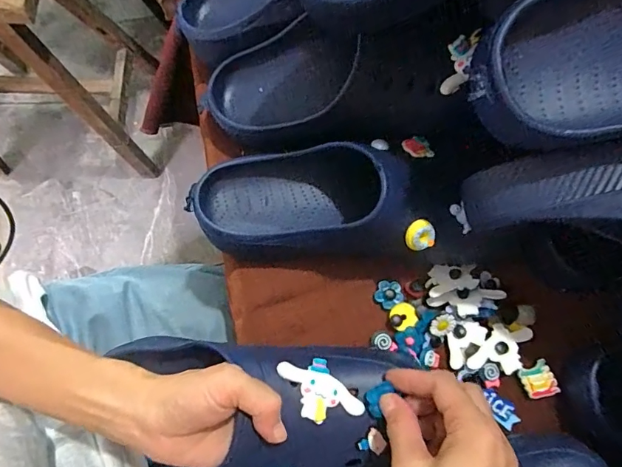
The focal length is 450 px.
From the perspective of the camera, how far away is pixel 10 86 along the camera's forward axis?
3.256 feet

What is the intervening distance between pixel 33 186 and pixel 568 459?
4.056ft

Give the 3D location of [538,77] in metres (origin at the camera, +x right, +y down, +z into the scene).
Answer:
(0.133, -0.091, 0.261)

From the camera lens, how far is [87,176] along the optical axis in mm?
1134

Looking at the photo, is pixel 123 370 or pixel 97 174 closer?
pixel 123 370

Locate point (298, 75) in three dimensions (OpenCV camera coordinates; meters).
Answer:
(-0.012, -0.144, 0.406)

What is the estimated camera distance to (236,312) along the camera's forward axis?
15.80 inches

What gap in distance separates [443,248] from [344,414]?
0.571 ft

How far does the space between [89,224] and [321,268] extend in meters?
0.887

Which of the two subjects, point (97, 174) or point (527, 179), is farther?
point (97, 174)

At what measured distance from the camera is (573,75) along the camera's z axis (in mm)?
261

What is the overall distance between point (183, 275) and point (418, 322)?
28.0 centimetres

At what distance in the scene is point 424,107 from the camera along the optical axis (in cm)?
36.6

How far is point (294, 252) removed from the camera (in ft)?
1.330

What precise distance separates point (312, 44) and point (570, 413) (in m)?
0.380

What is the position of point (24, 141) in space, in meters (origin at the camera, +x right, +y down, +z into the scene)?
(-0.746, -0.240, 1.166)

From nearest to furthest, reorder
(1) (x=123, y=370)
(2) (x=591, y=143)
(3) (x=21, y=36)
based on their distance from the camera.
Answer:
(2) (x=591, y=143) < (1) (x=123, y=370) < (3) (x=21, y=36)

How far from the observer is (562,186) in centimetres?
26.9

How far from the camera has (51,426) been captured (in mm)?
364

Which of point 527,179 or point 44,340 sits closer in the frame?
point 527,179

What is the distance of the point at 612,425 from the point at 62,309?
0.497 m

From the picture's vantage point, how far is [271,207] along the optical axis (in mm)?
400

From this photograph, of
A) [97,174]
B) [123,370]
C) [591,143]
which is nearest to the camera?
[591,143]
